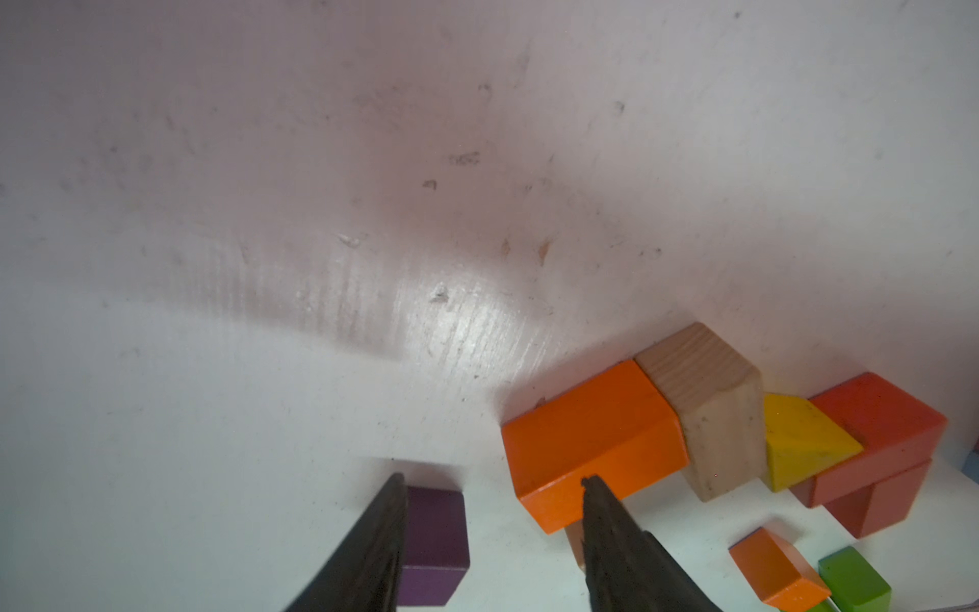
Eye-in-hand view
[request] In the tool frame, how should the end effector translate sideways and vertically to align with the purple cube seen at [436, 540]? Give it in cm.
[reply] left: 2.1, then down: 5.1
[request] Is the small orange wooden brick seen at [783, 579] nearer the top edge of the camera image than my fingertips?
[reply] no
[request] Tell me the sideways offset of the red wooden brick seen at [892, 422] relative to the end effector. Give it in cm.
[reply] right: 17.5
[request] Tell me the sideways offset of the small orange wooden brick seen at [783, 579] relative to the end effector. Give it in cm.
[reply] right: 18.2
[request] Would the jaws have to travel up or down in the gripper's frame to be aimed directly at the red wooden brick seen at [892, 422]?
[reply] down
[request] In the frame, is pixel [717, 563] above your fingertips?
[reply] no
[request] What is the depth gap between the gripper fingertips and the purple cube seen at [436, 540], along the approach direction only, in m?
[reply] 0.018
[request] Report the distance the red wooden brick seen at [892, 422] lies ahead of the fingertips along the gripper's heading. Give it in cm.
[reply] 4.8
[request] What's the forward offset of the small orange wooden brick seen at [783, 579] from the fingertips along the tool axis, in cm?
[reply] 5.4
